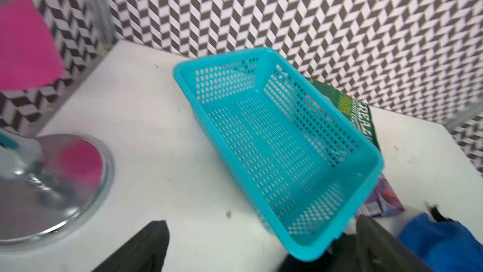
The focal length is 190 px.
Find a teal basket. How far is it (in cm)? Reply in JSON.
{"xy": [305, 165], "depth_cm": 42.6}
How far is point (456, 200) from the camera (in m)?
0.501
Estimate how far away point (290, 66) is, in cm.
45.2
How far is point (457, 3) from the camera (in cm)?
42.7
